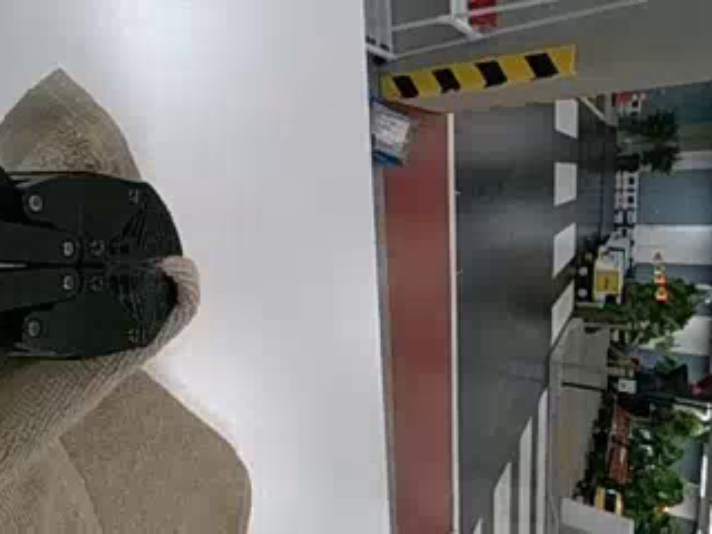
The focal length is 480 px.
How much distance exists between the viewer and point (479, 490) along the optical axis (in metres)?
3.903

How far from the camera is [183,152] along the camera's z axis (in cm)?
32.8

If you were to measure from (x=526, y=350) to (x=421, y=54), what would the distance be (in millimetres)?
3962

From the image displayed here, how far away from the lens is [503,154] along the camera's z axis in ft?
13.315

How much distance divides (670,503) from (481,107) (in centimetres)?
1004.4

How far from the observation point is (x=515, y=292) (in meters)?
4.621

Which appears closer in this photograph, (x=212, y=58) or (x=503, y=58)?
(x=212, y=58)

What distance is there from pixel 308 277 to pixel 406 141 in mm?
1762

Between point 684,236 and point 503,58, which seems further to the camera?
point 684,236

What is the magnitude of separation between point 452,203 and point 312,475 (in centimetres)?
271.2

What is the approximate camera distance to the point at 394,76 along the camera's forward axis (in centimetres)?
213.5

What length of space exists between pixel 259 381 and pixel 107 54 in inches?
10.57

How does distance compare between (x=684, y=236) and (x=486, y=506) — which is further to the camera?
(x=684, y=236)

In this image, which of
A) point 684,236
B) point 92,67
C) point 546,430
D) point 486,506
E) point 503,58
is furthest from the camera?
point 684,236

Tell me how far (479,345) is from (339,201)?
134.95 inches

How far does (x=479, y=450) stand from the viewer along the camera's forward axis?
385.1 centimetres

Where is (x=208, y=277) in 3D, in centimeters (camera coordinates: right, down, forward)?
(-10.9, 0.7, 35.1)

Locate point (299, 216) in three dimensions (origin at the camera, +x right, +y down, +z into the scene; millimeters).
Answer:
(-52, -46, 442)

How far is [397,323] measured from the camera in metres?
2.445

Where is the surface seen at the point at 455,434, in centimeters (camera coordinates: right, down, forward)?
(67.8, 115.7, 333.4)

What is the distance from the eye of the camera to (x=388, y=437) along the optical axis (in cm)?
242.7

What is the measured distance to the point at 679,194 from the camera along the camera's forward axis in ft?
43.928

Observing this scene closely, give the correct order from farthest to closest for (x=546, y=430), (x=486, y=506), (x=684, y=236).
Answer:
(x=684, y=236)
(x=546, y=430)
(x=486, y=506)
